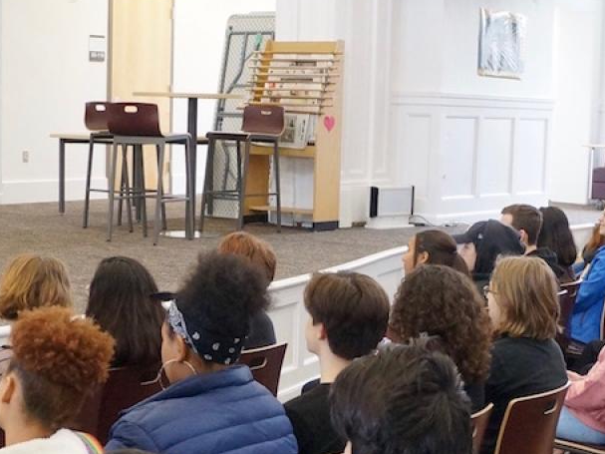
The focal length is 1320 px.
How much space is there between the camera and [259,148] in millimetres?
11341

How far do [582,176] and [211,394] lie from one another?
12.7 meters

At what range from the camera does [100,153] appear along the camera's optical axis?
13.3 m

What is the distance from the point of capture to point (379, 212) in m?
11.5

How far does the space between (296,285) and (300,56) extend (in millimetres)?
5596

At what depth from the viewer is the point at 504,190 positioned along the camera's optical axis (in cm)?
1246

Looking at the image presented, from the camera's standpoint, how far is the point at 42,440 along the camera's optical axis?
2254 mm

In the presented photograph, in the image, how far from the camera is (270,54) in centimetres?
1118

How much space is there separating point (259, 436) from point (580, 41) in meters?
12.6

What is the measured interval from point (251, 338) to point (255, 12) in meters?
10.4

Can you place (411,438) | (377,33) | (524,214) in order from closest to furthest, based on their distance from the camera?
(411,438)
(524,214)
(377,33)

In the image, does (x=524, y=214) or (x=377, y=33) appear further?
(x=377, y=33)

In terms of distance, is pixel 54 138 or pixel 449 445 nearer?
pixel 449 445

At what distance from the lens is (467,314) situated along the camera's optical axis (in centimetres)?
326

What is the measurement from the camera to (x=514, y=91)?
1260cm

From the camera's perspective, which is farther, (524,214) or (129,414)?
(524,214)

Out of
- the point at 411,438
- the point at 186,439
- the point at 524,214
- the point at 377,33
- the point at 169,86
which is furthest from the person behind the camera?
the point at 169,86

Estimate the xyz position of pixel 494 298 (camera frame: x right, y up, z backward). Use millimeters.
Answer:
(546, -204, -3773)

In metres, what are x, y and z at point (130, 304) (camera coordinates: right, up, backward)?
(-0.46, -0.21, -3.49)

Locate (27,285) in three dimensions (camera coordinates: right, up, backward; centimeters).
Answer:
(-76, -16, -361)

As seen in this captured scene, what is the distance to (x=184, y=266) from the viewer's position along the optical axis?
8221 mm

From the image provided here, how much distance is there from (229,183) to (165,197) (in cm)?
67

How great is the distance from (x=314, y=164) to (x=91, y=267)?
3169 mm
